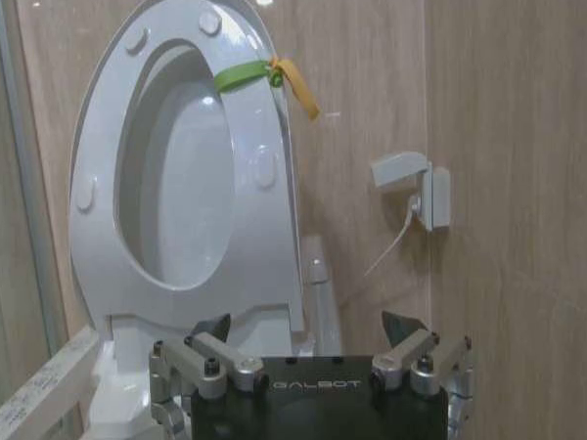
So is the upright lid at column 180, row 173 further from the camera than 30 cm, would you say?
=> yes
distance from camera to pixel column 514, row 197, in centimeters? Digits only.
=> 42.6
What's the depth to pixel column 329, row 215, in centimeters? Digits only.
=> 84.3
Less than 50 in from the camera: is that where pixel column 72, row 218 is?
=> yes
